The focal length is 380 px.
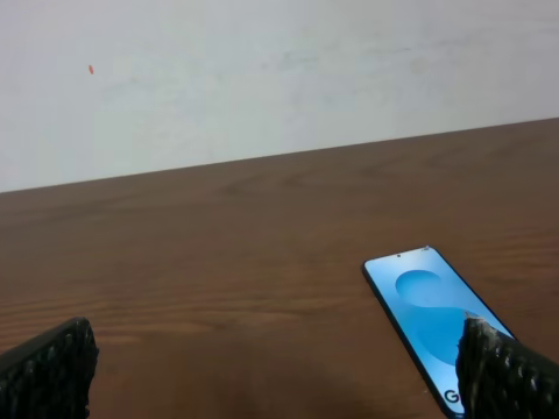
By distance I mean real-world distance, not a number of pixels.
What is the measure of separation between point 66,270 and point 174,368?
0.656ft

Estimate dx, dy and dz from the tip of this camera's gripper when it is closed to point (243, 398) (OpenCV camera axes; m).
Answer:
(-0.025, 0.097, 0.165)

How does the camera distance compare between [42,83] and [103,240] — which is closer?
[103,240]

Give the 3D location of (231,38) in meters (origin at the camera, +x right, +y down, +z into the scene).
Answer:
(-0.067, -0.238, 0.527)

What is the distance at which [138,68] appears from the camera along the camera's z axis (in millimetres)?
535

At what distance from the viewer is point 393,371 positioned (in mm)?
265

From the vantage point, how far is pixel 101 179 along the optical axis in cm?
60.9

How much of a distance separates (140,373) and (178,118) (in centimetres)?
39.2

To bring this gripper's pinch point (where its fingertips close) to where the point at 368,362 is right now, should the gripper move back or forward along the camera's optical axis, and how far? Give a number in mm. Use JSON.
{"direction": "forward", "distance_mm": 178}

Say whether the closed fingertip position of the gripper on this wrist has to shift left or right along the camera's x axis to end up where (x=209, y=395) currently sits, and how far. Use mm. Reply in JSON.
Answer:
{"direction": "left", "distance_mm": 50}

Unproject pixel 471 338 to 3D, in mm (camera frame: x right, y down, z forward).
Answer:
(48, 32, 93)

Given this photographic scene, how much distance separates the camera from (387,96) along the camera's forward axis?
588 mm

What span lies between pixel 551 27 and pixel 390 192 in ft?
1.25

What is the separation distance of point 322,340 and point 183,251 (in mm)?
191

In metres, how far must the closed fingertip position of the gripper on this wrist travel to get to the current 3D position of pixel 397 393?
0.20

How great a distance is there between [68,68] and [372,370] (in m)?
0.54

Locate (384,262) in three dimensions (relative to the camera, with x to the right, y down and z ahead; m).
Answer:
(0.099, 0.050, 0.353)

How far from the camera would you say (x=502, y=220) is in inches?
15.81

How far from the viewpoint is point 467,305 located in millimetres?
297

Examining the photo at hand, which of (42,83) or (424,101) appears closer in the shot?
(42,83)

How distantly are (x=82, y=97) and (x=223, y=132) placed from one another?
0.678ft

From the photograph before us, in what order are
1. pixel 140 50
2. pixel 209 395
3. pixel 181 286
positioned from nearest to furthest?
pixel 209 395 < pixel 181 286 < pixel 140 50

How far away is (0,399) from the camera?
0.07 m

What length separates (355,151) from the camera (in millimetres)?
597

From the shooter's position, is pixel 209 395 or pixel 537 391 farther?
pixel 209 395

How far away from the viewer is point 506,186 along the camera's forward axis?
459 mm

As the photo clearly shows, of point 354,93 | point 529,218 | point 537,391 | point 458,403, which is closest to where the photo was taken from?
point 537,391
